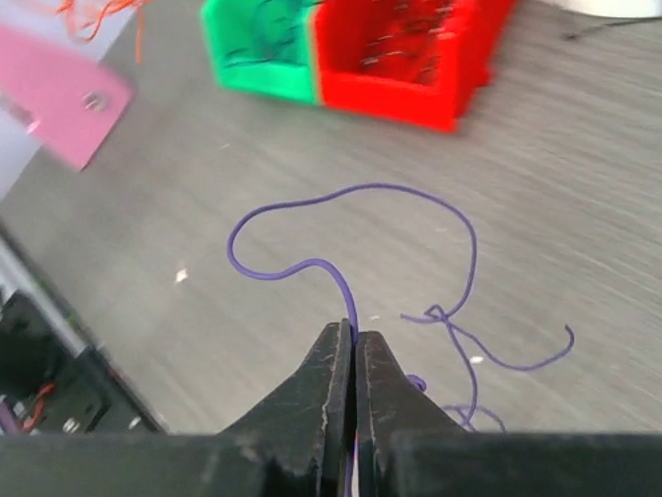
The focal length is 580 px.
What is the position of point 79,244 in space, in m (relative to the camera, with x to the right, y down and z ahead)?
(-0.259, -0.004, 0.608)

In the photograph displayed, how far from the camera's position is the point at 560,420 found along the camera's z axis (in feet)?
1.070

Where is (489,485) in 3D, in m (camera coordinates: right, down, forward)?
(0.009, 0.013, 0.032)

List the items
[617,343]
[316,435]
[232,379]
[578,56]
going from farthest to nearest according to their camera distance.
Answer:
[232,379]
[578,56]
[617,343]
[316,435]

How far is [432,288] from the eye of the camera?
1.298ft

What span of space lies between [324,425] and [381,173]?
380 millimetres

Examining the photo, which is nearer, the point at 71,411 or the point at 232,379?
the point at 232,379

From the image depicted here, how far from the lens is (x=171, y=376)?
19.10 inches

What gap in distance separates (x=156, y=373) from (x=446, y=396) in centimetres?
25.8

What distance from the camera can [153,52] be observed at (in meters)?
0.661

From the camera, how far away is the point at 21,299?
1.993 feet

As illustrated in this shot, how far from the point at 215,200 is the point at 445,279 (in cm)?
23.8

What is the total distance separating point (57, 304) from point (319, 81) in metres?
0.351

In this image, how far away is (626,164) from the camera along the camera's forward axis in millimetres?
359

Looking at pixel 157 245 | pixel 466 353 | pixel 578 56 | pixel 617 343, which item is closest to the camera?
pixel 617 343

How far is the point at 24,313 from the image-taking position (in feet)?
1.957

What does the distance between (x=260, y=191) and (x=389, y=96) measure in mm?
149

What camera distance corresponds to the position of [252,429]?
0.261ft

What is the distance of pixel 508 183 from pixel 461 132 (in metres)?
0.058

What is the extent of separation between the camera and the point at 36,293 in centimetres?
61.0

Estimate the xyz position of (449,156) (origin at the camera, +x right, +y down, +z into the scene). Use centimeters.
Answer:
(8.8, -6.8, 42.6)

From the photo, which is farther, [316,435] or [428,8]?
[428,8]

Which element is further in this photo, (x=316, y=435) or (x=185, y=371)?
(x=185, y=371)
